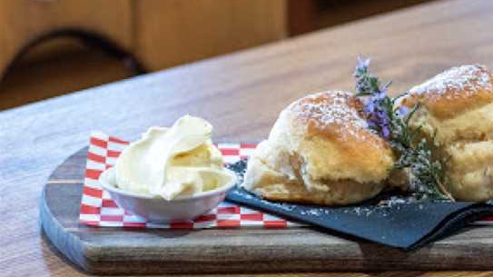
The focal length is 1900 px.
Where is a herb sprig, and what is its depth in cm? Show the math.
Location: (399, 135)
Edge pixels: (358, 59), (441, 199)
Size in the image = √((441 - 358)² + (199 - 59)²) = 163 px
Actual size ≈ 8.6 cm
Depth = focal length · actual size / size in the image = 1900 · 8.6 / 163 = 100.2 cm
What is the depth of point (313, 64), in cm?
132.3
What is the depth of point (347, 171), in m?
0.993
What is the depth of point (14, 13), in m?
1.332
